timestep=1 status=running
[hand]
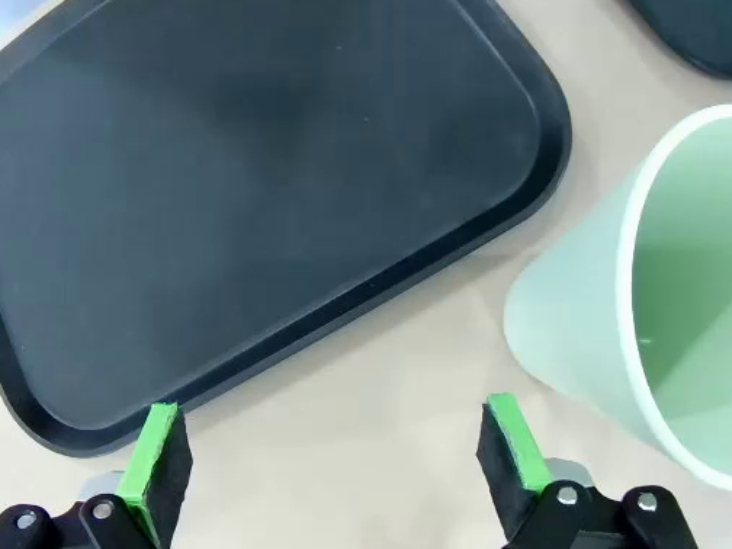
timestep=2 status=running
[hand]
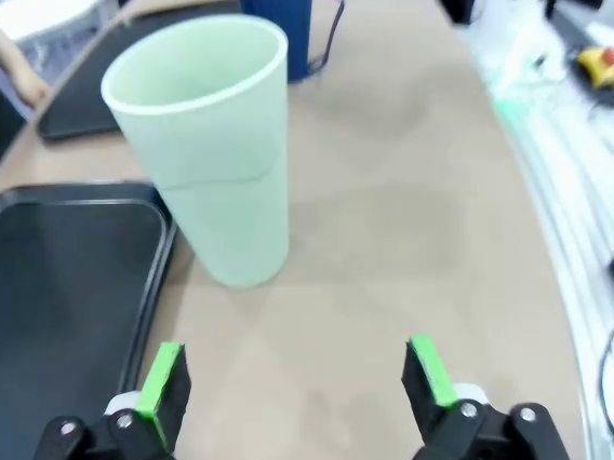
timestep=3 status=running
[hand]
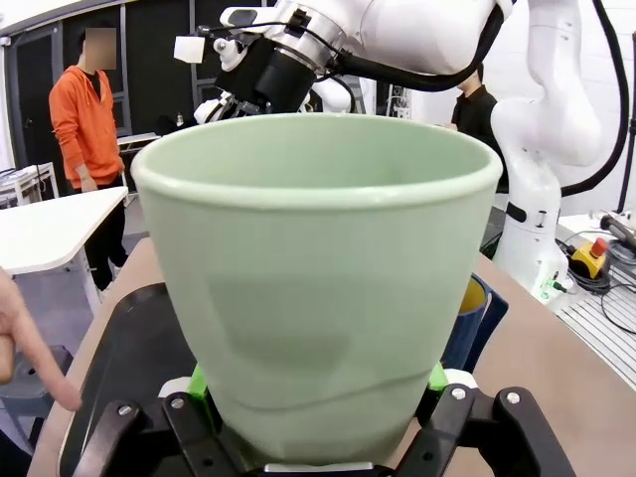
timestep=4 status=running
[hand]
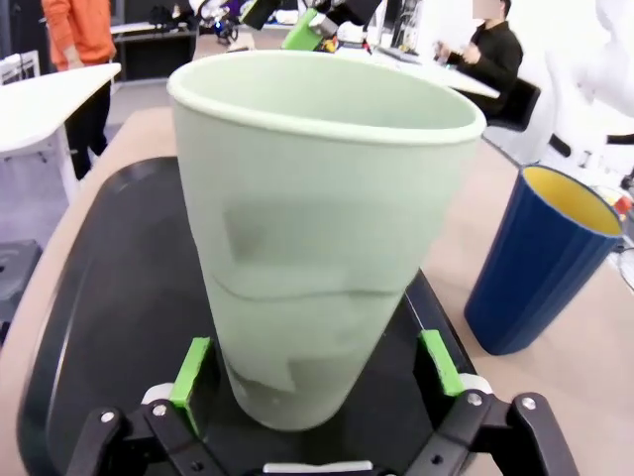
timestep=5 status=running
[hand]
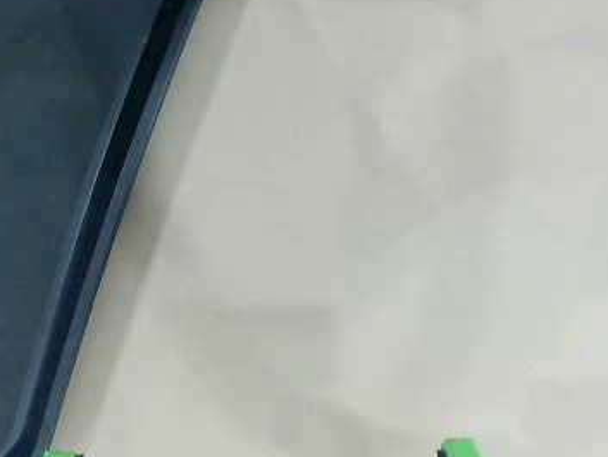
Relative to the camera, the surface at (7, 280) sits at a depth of 201 mm.
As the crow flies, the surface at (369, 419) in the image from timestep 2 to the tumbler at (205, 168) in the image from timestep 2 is 169 mm.
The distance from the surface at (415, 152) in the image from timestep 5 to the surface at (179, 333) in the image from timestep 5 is 102 mm.
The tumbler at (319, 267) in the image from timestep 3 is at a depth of 56 mm.
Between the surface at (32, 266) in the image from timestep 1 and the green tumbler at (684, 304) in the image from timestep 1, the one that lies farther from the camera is the surface at (32, 266) in the image from timestep 1.
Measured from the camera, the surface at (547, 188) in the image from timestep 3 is 578 mm away.
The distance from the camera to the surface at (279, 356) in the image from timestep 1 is 242 mm.
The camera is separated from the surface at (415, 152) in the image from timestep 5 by 210 mm.
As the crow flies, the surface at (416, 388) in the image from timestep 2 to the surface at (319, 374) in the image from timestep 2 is 124 mm.
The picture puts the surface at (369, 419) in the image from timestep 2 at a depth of 213 mm.
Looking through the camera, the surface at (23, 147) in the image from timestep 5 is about 198 mm away.
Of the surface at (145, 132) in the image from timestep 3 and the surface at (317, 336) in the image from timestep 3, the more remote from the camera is the surface at (145, 132) in the image from timestep 3.
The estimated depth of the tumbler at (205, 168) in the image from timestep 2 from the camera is 170 mm.
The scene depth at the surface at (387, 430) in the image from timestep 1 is 248 mm.
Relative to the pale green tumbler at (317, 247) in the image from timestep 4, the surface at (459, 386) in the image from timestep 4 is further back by 23 mm.
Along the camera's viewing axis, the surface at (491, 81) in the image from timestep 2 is 664 mm out.
